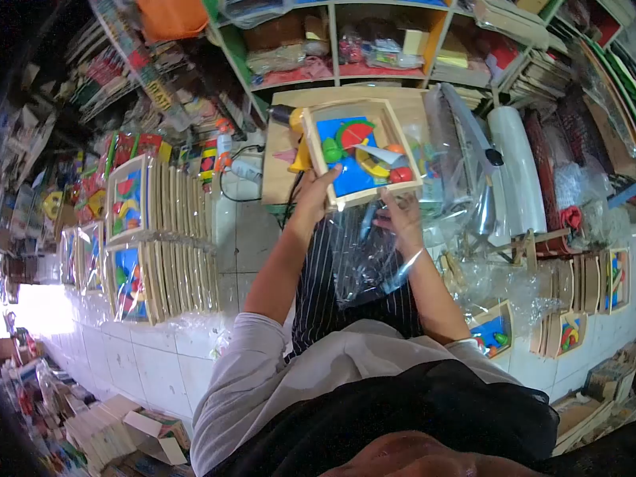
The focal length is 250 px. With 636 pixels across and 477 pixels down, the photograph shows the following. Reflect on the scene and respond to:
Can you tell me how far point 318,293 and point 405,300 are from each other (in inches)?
7.49

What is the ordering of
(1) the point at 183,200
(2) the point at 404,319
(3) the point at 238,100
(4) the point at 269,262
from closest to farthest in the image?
(4) the point at 269,262
(2) the point at 404,319
(1) the point at 183,200
(3) the point at 238,100

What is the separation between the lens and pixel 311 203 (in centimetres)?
44.0

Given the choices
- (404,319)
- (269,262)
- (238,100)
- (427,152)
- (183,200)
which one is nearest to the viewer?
(269,262)

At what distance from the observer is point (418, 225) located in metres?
0.424

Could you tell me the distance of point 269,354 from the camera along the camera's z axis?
301 millimetres

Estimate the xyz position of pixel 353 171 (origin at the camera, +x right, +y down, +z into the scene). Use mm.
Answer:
(74, -144, 507)

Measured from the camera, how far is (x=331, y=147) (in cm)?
48.7

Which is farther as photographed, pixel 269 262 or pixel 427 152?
pixel 427 152

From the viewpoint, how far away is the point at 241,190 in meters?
1.026

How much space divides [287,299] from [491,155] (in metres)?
0.484

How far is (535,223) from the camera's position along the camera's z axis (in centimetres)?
54.3

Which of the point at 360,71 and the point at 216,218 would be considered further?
the point at 216,218

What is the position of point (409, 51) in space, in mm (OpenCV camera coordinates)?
(274, -606, 574)

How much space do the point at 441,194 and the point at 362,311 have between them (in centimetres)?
38.1

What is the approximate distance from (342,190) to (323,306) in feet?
0.837

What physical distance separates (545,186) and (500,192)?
0.249 metres

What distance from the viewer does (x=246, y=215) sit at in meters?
1.031

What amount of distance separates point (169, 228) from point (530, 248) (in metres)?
1.157

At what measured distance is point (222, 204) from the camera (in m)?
1.021

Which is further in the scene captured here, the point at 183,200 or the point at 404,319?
the point at 183,200

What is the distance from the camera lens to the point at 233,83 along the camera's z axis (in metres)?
0.940

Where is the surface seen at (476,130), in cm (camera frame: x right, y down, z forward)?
(35.5, -25.2, 43.1)
